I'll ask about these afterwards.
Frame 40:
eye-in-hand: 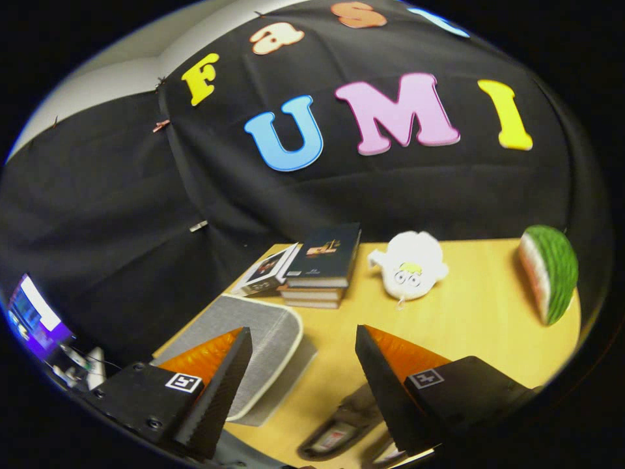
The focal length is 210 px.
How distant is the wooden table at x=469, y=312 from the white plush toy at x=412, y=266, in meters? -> 0.189
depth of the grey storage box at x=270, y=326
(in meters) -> 0.297
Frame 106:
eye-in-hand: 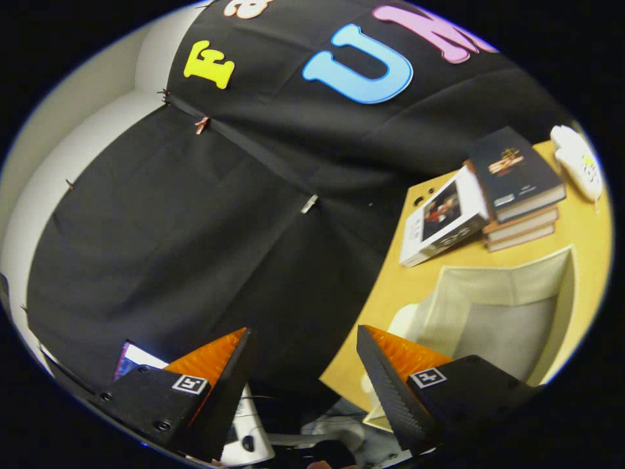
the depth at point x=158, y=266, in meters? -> 0.654
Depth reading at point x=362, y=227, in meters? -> 0.976
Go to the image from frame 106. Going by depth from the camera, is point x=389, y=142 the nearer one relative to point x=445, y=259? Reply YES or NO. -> NO
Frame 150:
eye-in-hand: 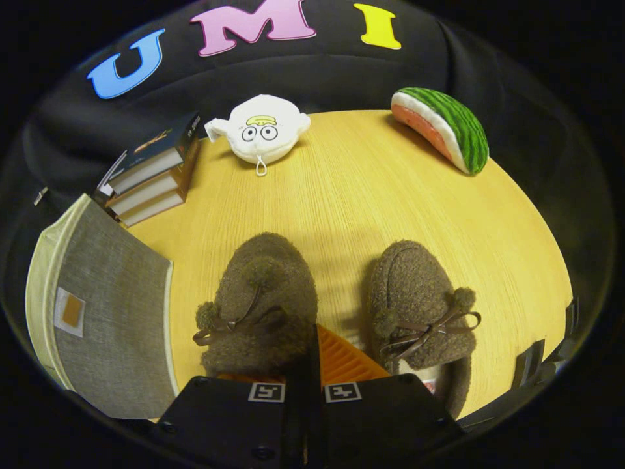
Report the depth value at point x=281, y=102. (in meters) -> 0.356
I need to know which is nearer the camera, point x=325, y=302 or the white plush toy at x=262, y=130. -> point x=325, y=302
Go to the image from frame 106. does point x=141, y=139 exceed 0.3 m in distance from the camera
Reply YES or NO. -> YES
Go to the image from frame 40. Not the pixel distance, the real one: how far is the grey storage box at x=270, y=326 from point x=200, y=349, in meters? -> 0.216
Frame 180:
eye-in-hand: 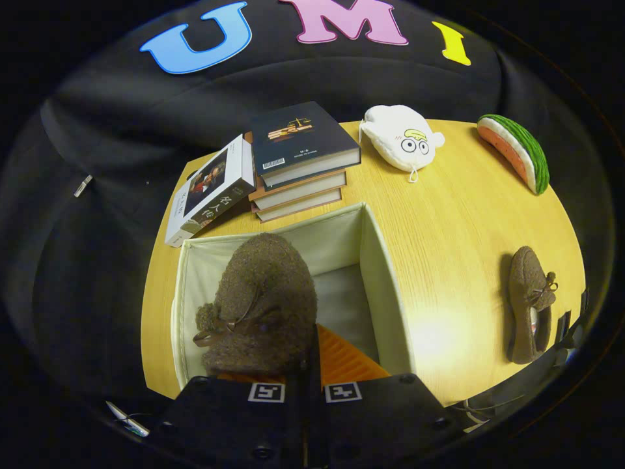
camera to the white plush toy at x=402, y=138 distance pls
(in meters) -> 0.349
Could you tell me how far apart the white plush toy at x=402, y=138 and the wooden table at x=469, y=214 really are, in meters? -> 0.214
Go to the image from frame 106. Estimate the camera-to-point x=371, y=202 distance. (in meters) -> 0.898
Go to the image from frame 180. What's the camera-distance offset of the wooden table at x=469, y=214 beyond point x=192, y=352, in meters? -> 0.187
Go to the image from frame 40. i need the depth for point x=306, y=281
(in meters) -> 0.498
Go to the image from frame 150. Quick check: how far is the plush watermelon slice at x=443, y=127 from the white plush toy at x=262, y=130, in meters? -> 0.321
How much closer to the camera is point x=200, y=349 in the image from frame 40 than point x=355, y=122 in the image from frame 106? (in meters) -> 0.533
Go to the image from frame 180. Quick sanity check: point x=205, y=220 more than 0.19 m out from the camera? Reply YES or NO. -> YES
